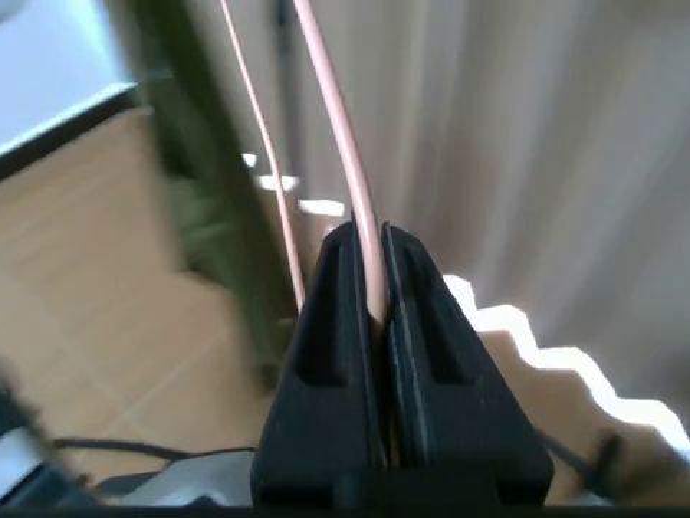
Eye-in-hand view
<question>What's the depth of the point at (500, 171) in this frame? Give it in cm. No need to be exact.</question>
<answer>89 cm</answer>
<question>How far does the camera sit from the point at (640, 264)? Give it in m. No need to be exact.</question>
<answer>0.84 m</answer>
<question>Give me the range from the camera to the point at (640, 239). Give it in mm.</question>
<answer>808 mm</answer>
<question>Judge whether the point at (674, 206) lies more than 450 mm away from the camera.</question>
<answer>Yes</answer>
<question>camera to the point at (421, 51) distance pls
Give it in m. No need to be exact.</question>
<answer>0.81 m</answer>
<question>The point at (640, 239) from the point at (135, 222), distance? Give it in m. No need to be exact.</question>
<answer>1.36 m</answer>
